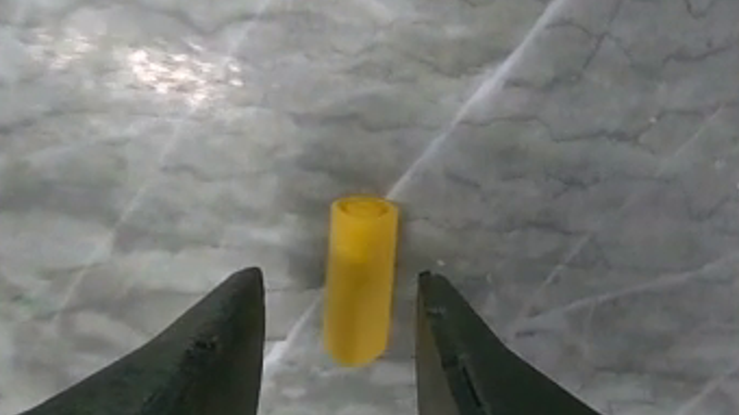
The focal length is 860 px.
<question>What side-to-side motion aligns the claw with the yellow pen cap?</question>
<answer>0.5 centimetres to the right</answer>
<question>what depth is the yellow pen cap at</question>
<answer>15.9 centimetres</answer>
